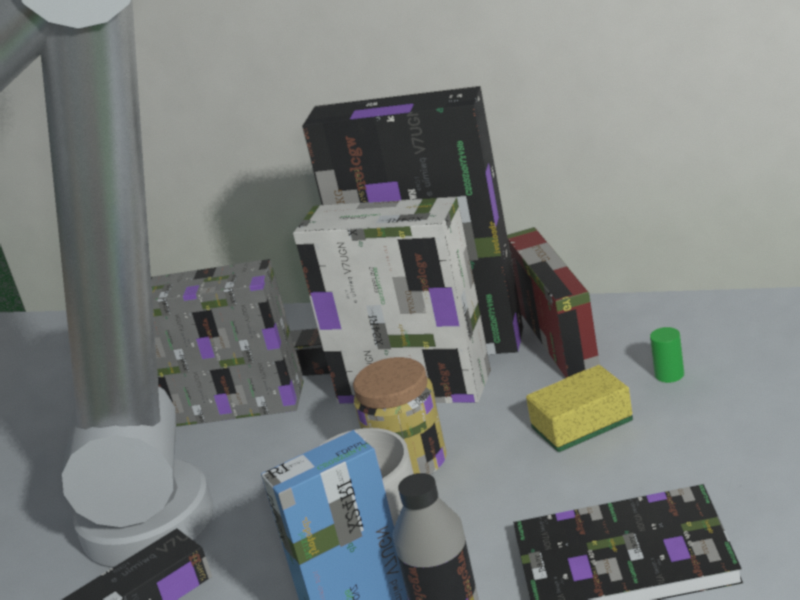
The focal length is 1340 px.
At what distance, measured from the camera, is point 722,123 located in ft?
5.144

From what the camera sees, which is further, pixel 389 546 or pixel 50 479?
pixel 50 479

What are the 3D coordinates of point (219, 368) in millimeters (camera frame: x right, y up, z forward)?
(-192, -73, 1429)

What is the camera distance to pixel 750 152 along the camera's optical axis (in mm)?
1577

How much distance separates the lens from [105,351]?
1.185 m

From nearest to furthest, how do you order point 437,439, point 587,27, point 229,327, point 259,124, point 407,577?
point 407,577 → point 437,439 → point 229,327 → point 587,27 → point 259,124

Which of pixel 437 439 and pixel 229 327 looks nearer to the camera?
pixel 437 439

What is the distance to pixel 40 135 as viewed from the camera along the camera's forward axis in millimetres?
1849

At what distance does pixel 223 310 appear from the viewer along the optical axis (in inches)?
54.86

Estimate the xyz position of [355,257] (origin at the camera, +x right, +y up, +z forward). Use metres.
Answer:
(-0.045, 0.043, 1.343)

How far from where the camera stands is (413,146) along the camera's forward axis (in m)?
1.364

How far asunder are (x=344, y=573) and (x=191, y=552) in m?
0.188

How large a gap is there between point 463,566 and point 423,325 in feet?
1.164

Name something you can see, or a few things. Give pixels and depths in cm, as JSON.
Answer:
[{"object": "box", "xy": [395, 292], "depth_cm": 135.1}]

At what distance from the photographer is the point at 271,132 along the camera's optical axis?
1744mm

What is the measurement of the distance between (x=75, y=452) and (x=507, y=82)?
711 millimetres

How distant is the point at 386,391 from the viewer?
1.251 meters

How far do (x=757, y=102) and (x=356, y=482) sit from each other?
2.482ft
